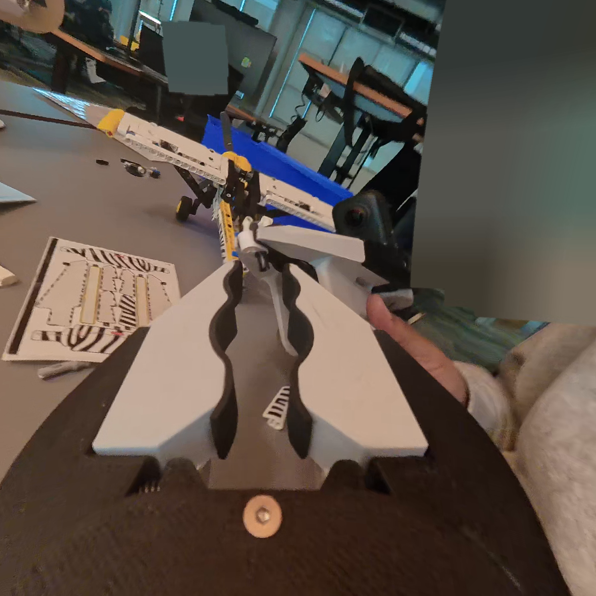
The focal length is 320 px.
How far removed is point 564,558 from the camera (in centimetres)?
15.3

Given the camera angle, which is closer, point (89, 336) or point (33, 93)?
point (89, 336)

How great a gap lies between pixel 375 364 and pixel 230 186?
0.301 metres

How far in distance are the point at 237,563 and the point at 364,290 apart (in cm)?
16.9

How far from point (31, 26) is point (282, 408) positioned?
491 mm

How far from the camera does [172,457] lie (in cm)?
6.1

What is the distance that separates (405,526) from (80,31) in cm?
287.5

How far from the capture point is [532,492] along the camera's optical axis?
18.9cm

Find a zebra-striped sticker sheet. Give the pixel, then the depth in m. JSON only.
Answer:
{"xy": [91, 299], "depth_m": 0.216}

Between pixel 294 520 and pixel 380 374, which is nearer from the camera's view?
pixel 294 520

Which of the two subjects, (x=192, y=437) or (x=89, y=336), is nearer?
(x=192, y=437)

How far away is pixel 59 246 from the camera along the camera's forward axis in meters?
0.248

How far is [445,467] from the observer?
6.4cm

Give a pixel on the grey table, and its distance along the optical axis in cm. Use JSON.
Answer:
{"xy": [71, 182], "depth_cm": 34.5}

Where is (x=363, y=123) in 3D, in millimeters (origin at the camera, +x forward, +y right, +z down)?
(2295, 438, -1206)

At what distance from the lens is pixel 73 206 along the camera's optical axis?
0.308 metres

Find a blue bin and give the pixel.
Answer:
[270, 166]

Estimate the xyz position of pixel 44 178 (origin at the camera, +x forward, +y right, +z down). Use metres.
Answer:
(0.323, -0.276, -0.129)

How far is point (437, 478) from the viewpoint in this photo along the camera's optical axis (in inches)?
2.44

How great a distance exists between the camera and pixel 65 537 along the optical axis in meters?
0.045
